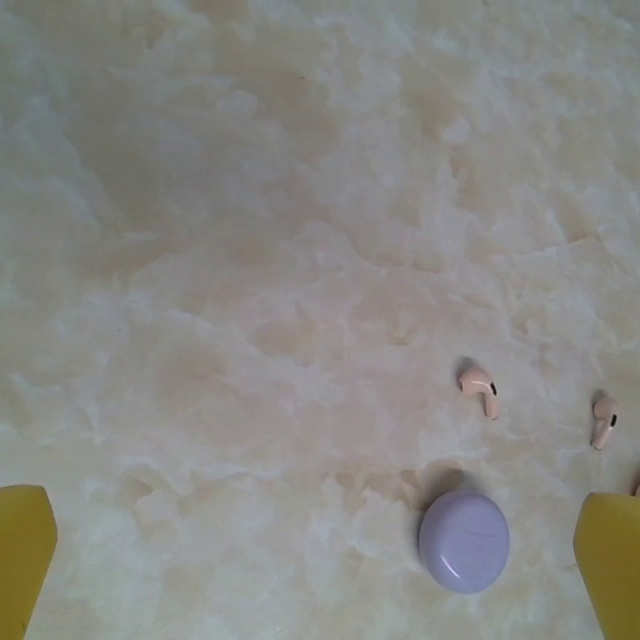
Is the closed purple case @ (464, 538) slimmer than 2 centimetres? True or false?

false

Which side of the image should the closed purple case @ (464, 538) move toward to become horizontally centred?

left

